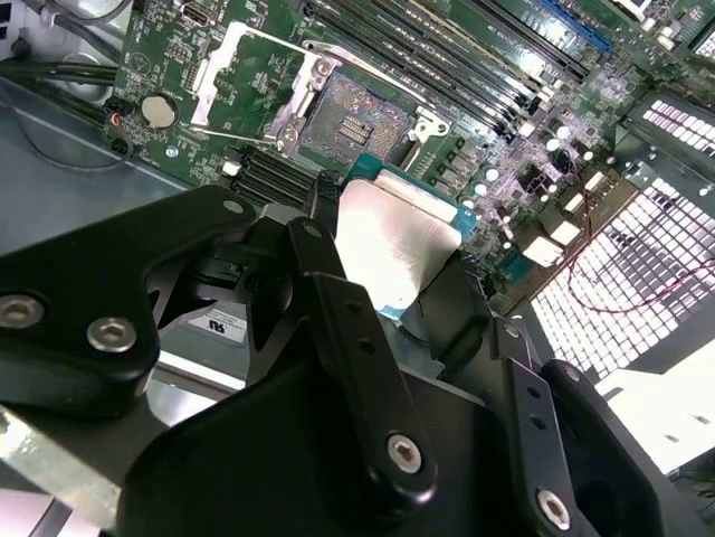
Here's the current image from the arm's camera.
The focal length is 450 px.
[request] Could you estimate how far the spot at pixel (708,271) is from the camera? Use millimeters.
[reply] 208 millimeters
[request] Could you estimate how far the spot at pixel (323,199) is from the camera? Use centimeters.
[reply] 13.2 centimeters
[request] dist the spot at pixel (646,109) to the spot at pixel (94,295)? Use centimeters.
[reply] 30.8 centimeters
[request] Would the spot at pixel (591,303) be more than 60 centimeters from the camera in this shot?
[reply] No
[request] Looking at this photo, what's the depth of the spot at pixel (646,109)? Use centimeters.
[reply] 26.4 centimeters
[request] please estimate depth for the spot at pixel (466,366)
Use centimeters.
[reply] 11.6 centimeters
